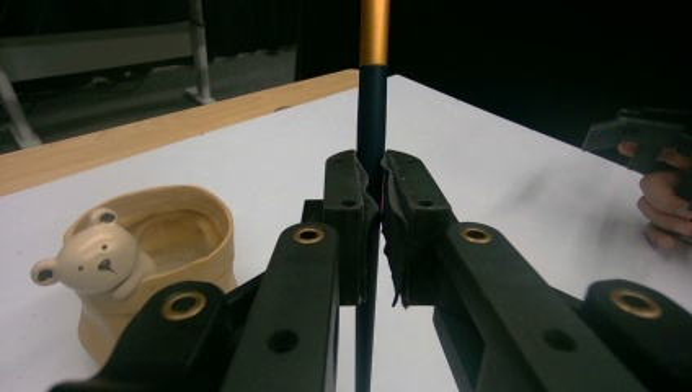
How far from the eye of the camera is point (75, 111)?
5.280 feet

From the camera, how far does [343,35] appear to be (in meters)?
1.251

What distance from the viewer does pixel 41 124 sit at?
1.485 metres

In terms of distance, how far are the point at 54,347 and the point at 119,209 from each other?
8.8cm

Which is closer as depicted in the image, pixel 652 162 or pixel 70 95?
pixel 652 162

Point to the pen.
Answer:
[371, 123]

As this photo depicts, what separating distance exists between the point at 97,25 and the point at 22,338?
1843 mm

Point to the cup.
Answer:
[157, 258]

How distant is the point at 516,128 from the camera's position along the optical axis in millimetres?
545

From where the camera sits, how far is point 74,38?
1.349 m

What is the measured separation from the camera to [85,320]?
0.585 ft

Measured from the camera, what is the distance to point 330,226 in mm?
78

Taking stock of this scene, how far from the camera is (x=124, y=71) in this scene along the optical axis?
191.8 cm

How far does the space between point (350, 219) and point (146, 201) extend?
165 millimetres

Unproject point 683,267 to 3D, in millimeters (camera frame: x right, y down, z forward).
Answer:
(323, 68, 338)

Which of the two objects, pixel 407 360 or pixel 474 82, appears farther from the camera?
pixel 474 82

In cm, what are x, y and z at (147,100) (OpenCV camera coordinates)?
(-101.2, -48.9, 179.6)

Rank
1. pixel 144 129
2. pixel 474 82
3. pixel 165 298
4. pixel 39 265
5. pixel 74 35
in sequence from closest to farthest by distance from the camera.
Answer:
pixel 165 298
pixel 39 265
pixel 144 129
pixel 474 82
pixel 74 35

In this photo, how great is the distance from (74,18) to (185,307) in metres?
1.966
